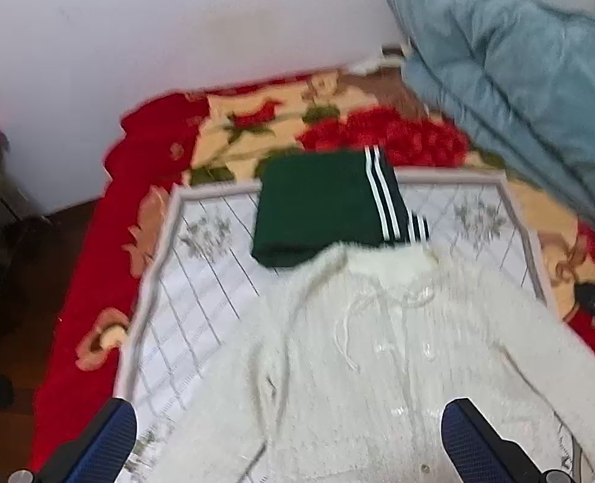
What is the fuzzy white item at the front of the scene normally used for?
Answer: Wearing on the upper body
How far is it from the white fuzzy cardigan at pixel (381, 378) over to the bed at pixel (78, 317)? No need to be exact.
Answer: ~0.65 m
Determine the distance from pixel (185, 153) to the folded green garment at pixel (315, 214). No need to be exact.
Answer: ~0.56 m
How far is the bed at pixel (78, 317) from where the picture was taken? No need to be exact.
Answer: ~0.70 m
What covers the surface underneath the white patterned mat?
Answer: A red and tan floral blanket covers it.
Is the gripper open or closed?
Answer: It is open
